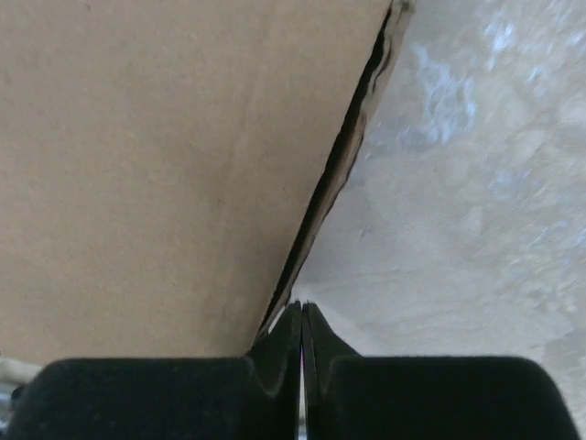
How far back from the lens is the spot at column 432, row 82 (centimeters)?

Estimated at 12.2 cm.

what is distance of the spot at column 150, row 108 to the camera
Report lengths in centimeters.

I'd say 12.9 cm.

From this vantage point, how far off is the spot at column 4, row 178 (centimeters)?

It's 14.3 cm away.

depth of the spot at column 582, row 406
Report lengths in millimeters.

The spot at column 582, row 406 sits about 192 mm away.

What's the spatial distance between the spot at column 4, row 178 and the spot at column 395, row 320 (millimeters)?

Just about 160 mm.

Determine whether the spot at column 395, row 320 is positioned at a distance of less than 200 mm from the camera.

yes

